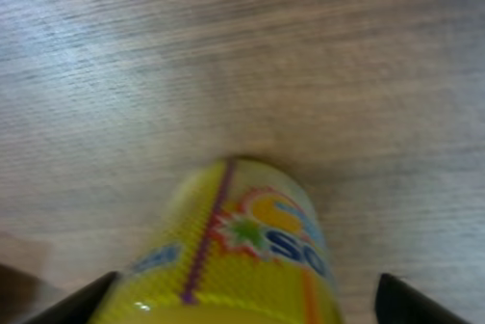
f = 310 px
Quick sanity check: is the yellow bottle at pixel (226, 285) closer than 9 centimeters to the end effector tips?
Yes
